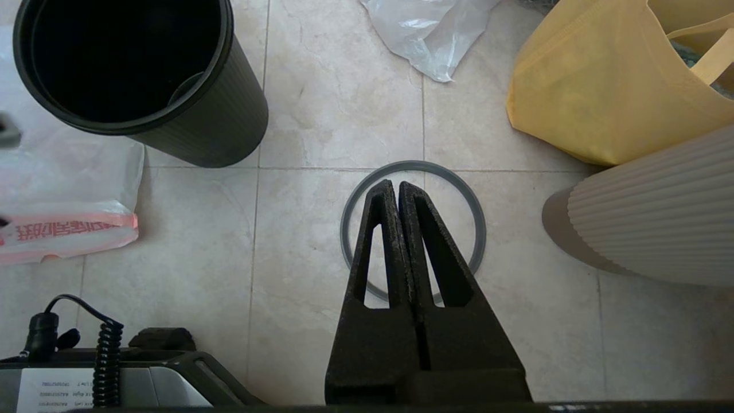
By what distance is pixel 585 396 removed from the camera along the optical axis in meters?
0.621

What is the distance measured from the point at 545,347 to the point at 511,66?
51.7 cm

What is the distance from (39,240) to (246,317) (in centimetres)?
40.6

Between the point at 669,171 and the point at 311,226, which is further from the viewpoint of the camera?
the point at 311,226

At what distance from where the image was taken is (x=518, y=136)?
2.242 feet

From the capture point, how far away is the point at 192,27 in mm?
587

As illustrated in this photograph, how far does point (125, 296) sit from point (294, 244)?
313 millimetres

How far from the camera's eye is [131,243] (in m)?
0.664

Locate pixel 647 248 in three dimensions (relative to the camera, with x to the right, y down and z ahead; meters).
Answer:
(0.348, 0.052, 0.449)

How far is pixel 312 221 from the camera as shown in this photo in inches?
26.33

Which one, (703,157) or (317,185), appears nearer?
(703,157)

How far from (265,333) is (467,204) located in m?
0.424

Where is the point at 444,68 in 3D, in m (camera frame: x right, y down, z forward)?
(0.143, -0.254, 0.673)

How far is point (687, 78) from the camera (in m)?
0.390

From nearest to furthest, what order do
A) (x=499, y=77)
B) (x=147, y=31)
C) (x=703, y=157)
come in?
(x=703, y=157) → (x=147, y=31) → (x=499, y=77)

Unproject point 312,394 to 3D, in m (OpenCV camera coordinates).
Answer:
(-0.093, 0.320, 0.625)

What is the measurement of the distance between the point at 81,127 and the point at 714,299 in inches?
39.47

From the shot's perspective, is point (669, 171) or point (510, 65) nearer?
point (669, 171)

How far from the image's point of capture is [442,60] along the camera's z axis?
66.8cm

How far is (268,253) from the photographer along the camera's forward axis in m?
0.660

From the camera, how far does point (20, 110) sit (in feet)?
2.317

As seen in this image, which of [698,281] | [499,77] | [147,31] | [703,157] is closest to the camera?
[703,157]

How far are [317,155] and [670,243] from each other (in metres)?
0.533
